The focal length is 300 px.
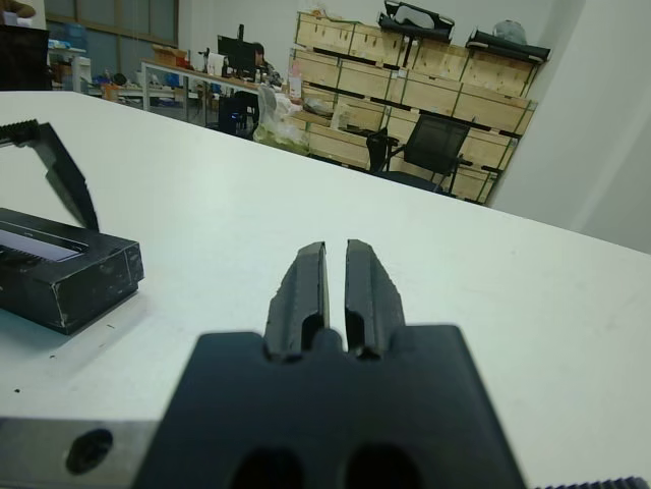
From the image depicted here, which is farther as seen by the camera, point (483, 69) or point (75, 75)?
point (75, 75)

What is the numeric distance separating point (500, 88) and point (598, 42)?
2.299 ft

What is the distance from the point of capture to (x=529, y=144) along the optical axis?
221.1 centimetres

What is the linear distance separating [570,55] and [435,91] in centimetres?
88.9

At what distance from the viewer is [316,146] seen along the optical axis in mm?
2756

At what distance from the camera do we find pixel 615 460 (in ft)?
0.52

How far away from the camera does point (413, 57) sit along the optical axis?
2.60 m

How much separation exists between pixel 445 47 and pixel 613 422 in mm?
3083

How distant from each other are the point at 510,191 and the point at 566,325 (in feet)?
8.06

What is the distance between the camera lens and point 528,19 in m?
2.40

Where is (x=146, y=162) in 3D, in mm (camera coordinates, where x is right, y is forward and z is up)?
(-261, 414, 136)

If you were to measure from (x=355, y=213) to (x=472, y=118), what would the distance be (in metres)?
2.50

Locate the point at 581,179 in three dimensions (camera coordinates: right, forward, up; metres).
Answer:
(1.767, 2.155, 0.588)

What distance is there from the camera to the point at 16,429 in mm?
110

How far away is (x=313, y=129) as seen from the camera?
2720 mm

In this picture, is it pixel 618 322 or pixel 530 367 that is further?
pixel 618 322

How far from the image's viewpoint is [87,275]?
6.15 inches

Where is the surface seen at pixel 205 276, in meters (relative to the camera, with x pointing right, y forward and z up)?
(-0.097, 0.223, -0.011)

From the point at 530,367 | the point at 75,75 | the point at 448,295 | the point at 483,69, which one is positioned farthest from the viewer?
the point at 75,75

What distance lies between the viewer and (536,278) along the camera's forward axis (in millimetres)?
351

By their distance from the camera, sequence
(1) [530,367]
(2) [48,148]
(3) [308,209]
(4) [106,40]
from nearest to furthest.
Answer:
(2) [48,148], (1) [530,367], (3) [308,209], (4) [106,40]

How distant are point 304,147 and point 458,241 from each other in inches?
96.53

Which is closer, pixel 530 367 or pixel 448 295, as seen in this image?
pixel 530 367
